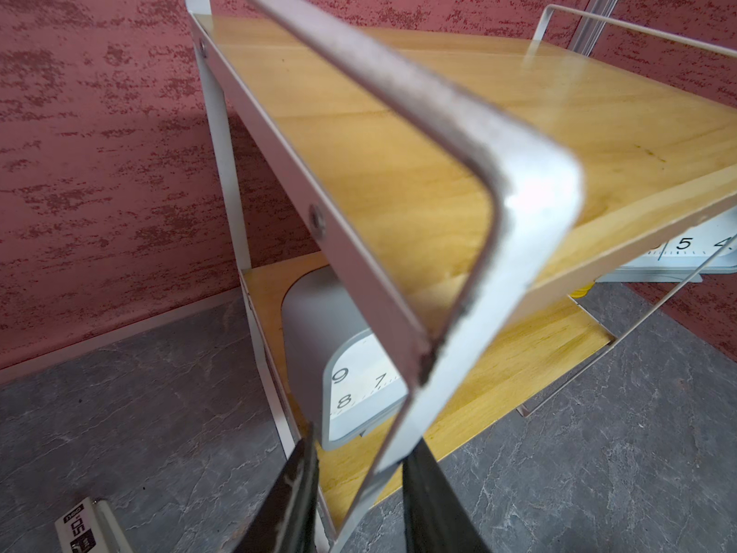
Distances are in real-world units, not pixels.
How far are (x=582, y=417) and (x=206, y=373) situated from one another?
490mm

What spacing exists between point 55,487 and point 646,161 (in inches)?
18.97

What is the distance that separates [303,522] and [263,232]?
16.75 inches

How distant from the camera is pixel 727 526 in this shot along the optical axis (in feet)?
1.19

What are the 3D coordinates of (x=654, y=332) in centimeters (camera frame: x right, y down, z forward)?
(49.8, 9.2, 55.6)

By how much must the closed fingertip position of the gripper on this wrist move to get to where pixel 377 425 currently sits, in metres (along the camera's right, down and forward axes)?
(0.009, 0.044, 0.114)

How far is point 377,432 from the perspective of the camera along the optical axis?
0.687 ft

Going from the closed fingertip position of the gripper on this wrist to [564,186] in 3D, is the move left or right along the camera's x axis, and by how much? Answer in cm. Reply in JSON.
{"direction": "right", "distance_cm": 2.5}

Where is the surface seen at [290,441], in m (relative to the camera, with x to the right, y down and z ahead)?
(-0.086, 0.169, 0.338)

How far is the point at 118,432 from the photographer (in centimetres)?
31.6

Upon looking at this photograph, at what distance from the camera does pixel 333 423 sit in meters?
0.17

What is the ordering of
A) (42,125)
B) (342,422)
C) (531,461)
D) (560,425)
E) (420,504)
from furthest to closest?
(560,425), (531,461), (42,125), (342,422), (420,504)

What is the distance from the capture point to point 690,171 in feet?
0.41

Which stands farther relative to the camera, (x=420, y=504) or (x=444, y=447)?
(x=444, y=447)

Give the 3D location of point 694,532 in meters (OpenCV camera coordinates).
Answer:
(0.357, 0.262, 0.352)

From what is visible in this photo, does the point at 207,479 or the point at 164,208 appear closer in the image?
the point at 207,479

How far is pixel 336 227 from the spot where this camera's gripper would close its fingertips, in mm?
67

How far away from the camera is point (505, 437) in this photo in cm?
38.6

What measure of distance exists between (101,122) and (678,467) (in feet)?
2.40

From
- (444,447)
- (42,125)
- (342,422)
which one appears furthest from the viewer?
(42,125)

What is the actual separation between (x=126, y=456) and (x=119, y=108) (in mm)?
314

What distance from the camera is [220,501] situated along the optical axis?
0.29 metres

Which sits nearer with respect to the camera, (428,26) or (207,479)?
(207,479)

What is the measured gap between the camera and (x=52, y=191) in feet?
0.93

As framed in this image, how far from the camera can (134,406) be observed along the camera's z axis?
335mm

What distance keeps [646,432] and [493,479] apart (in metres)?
0.24

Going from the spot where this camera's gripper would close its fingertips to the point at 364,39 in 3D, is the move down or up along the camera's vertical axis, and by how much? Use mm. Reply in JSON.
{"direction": "up", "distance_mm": 85}
